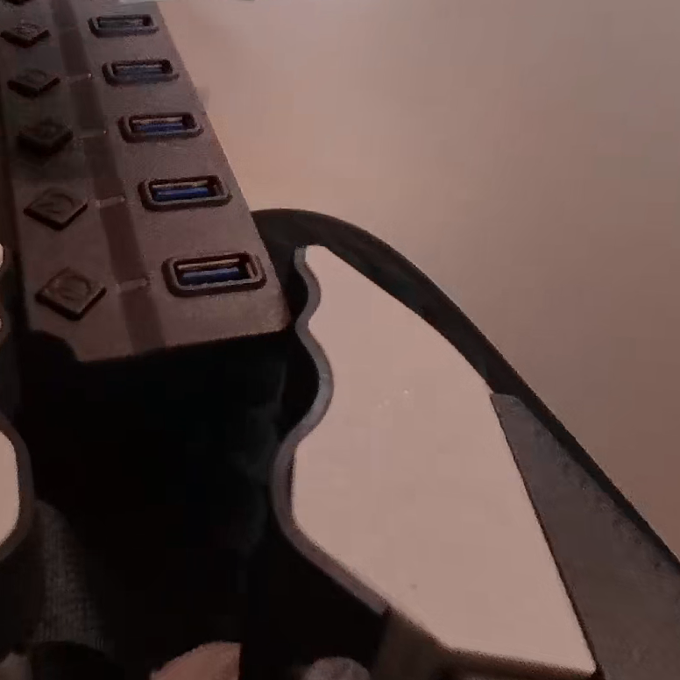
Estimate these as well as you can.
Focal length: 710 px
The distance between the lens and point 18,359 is 4.4 inches.
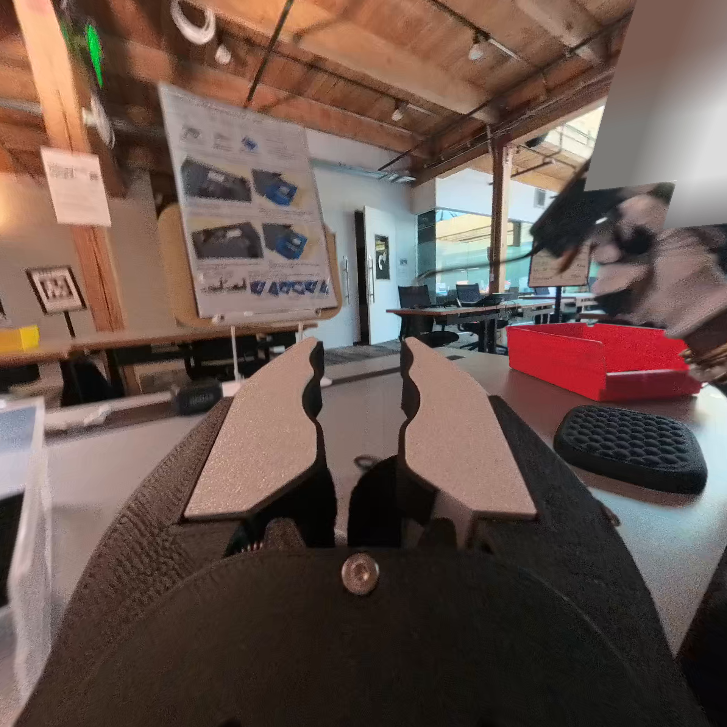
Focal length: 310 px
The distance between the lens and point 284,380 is 3.9 inches.
